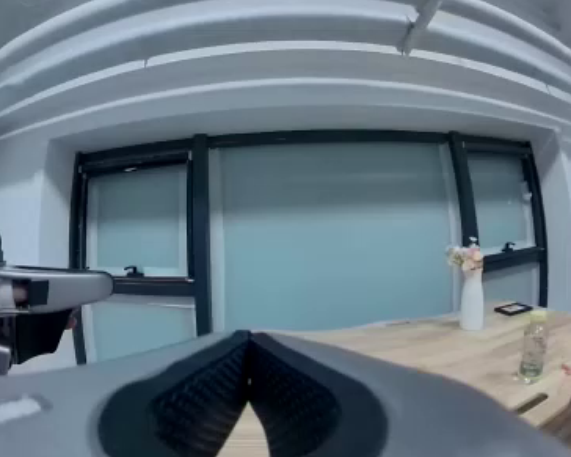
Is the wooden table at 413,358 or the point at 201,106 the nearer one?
The wooden table at 413,358.

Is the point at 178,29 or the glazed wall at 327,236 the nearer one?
The point at 178,29.

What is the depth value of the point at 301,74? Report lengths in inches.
48.5 in.

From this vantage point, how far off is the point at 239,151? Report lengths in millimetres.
1528 mm.

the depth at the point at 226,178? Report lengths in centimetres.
150.4 cm.

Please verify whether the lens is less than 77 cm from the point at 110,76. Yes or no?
No.

